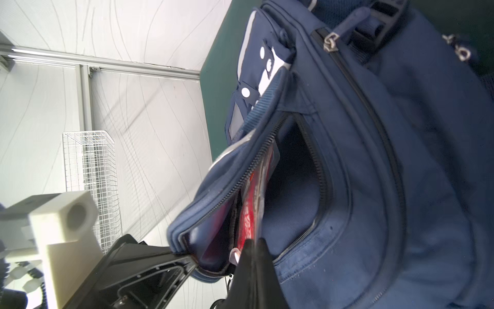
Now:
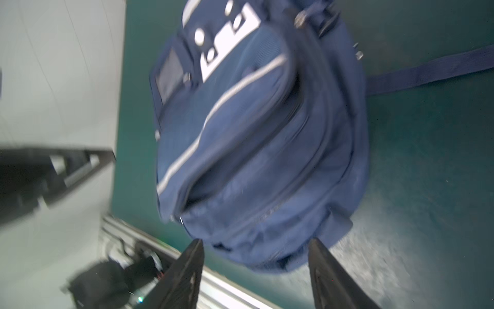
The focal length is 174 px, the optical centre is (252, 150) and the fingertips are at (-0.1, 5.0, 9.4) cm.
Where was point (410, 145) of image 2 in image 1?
out of view
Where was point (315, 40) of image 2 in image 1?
[356, 64]
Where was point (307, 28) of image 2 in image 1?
[342, 49]
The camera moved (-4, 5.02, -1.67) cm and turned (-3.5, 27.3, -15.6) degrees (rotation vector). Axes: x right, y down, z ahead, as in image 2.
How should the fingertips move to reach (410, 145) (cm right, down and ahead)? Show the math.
Same point in image 1: out of view, so can't triangulate
Depth ≈ 20.8 cm
Right of the camera = (x - centre x) · depth / focal length = (410 - 252) · 20.8 / 174 = 18.9 cm
Down from the camera = (y - centre y) · depth / focal length = (145 - 150) · 20.8 / 174 = -0.6 cm
From the fingertips = (right, down, depth) - fingertips = (18.9, -0.6, 20.8) - (-0.1, 5.0, 9.4) = (19.0, -5.6, 11.4) cm
Would closing now pinch that exact spot? no
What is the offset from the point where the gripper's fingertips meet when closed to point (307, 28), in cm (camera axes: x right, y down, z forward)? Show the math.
Same point in image 1: (342, 49)
Lens distortion: small
Corrected for the turn = (342, 49) rotated by (3.5, -27.3, 15.6) degrees = (276, 65)
Shift in y = 65 - 28 = 37 px
Pixels from centre = 65 - 150 = -85 px
Depth = (focal length · move down - pixels from centre · move ahead) / shift = (174 · 5.02 - (-85) · (-1.67)) / 37 = (873.48 - 141.95) / 37 = 731.53 / 37 = 19.8 cm
Right of the camera ≈ 6.2 cm
Down from the camera ≈ -13.0 cm
From the fingertips = (right, down, depth) - fingertips = (6.2, -13.0, 19.8) - (-0.1, 5.0, 9.4) = (6.3, -18.0, 10.4) cm
Would closing now pinch that exact spot? no
